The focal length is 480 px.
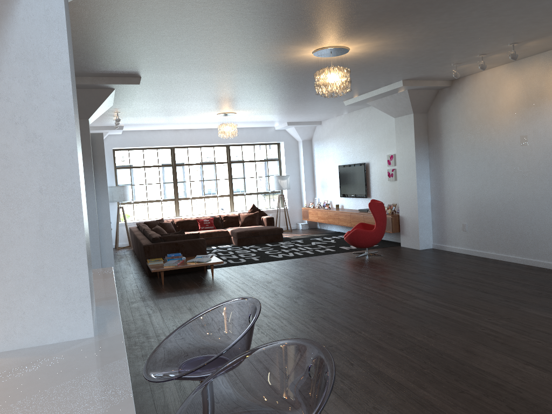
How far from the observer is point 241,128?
1339cm

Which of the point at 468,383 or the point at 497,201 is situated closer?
the point at 468,383

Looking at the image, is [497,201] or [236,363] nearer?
[236,363]

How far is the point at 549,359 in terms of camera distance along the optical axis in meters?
3.64

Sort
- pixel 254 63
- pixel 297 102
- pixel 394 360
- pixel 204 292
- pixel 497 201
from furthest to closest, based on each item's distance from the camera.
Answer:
pixel 297 102 → pixel 497 201 → pixel 204 292 → pixel 254 63 → pixel 394 360

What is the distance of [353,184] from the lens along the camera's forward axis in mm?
11554

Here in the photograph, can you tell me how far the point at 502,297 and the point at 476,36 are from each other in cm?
300

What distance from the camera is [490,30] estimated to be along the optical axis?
5.31 meters

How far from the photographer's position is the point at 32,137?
2.02 meters

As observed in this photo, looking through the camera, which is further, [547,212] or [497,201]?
[497,201]

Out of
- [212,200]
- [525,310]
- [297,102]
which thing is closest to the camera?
[525,310]

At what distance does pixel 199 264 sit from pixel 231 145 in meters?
6.83

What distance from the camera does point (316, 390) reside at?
136cm

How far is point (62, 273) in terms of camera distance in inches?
82.0

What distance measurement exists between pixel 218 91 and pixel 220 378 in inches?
267

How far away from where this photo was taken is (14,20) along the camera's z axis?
1987 mm

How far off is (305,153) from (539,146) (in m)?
7.63

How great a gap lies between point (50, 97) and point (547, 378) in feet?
11.7

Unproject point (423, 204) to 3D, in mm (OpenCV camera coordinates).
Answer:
(2765, -45, 8966)

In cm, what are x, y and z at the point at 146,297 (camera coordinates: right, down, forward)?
(-177, 124, 654)

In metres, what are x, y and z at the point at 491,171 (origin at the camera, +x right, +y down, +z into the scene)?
(3.41, -0.56, 7.56)

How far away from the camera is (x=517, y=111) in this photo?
7.01m

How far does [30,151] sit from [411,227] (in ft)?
26.3
